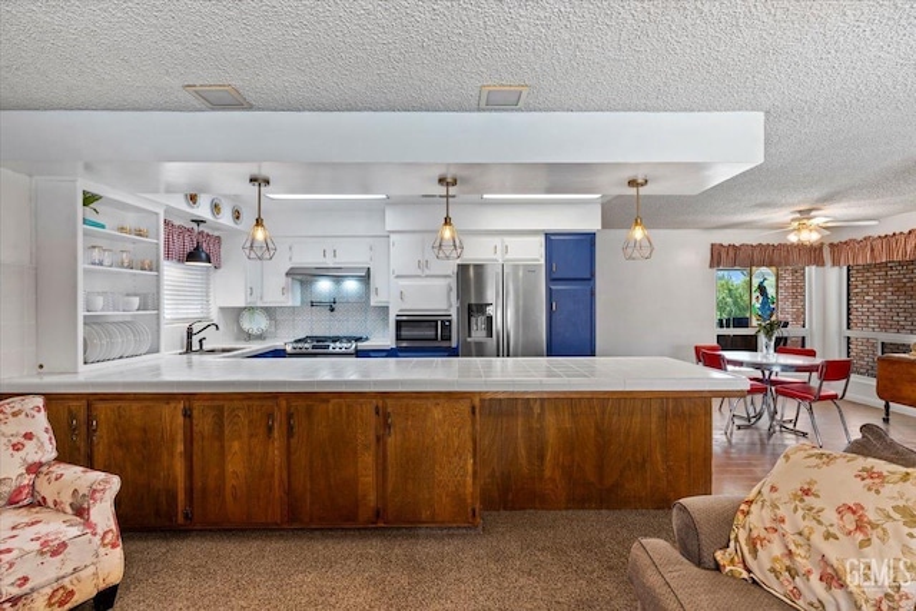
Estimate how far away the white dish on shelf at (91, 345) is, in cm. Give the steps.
Endpoints: (91, 323), (92, 362)
Physical size ≈ 26.2 cm
Size in pixels = √((92 − 91)² + (362 − 323)²) = 39 px
Focal length ≈ 480 px
Depth = focal length × physical size ÷ size in pixels = 480 × 26.2 ÷ 39 = 322.5 cm
